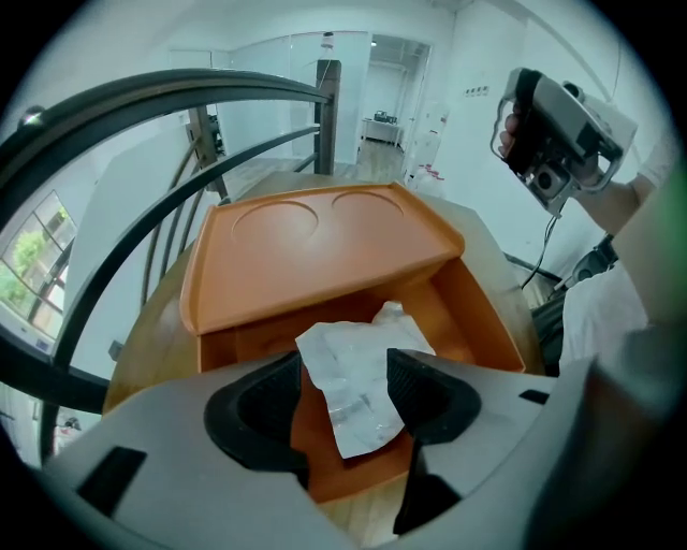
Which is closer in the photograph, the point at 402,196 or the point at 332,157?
the point at 402,196

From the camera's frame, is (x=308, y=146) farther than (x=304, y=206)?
Yes

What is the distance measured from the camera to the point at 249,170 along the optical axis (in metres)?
2.683

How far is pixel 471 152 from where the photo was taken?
3.862 ft

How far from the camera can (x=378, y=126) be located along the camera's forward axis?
4.371 m

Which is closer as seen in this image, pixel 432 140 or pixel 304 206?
pixel 304 206

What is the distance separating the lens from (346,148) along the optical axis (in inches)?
109.08

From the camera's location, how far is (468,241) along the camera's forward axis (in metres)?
0.270

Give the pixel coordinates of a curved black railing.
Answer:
[161, 97]

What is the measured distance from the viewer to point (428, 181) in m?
1.515

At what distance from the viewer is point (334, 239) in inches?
5.63

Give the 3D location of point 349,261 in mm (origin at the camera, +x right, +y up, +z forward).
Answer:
(4, 10, 129)

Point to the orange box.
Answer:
(472,313)

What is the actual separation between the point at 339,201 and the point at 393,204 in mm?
66

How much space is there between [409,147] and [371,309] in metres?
3.153

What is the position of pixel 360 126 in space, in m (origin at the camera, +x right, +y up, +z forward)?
(0.300, 2.831, 2.457)

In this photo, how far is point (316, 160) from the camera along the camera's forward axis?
999mm

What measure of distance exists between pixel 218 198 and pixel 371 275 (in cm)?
252.9

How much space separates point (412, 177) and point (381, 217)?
7.364 feet
